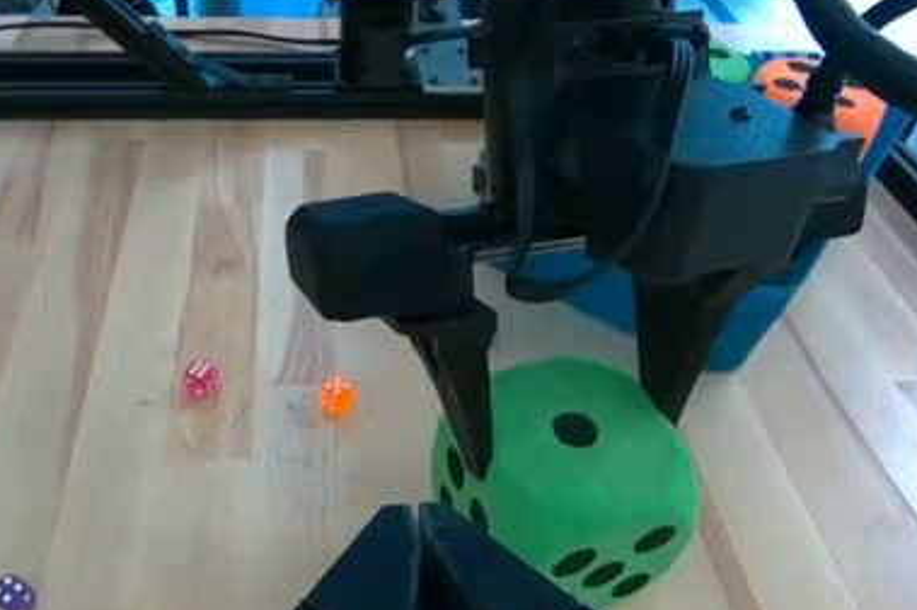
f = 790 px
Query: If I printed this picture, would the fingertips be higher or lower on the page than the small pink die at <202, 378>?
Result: lower
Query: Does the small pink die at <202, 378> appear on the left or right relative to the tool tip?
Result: left
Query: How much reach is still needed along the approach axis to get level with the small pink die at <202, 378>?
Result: 29.0 cm
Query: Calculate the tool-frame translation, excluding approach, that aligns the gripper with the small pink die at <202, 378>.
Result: left: 9.1 cm and down: 6.9 cm
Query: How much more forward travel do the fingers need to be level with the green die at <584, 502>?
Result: 14.5 cm
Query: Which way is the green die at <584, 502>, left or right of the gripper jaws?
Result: right
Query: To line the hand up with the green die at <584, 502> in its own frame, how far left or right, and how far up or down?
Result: right: 6.6 cm and down: 6.7 cm
